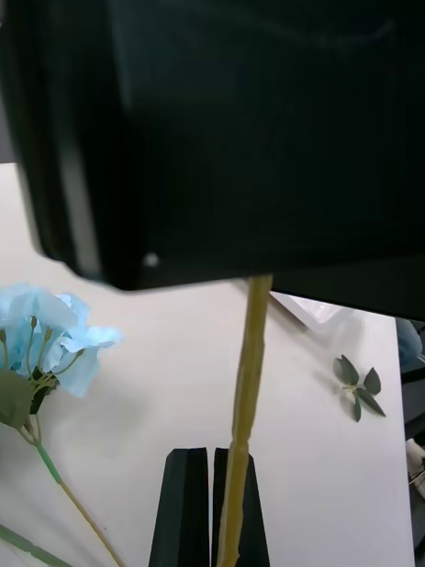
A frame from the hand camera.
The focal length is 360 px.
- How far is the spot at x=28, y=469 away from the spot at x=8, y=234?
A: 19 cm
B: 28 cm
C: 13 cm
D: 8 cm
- B
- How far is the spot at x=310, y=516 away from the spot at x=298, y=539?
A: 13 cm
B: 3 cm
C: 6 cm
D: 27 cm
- B
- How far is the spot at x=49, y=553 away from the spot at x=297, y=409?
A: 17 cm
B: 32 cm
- B
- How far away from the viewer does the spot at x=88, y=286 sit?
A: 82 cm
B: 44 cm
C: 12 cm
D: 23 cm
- B
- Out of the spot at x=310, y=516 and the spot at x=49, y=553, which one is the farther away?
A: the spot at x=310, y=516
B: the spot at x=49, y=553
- A
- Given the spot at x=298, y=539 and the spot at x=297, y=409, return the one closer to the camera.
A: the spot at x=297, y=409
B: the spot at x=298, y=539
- B
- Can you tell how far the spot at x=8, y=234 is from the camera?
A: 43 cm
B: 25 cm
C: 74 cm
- A
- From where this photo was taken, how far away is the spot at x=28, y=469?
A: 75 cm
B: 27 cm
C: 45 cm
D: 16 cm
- B
